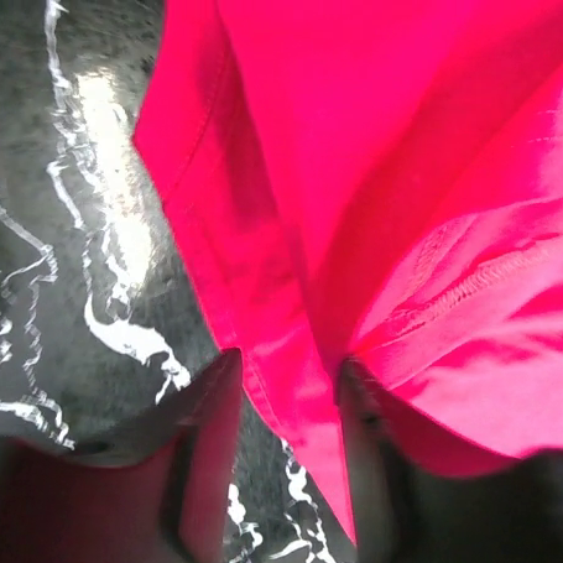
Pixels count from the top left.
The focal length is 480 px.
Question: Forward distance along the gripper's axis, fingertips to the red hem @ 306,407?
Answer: 0.016 metres

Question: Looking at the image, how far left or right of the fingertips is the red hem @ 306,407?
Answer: 0.006 metres to the right

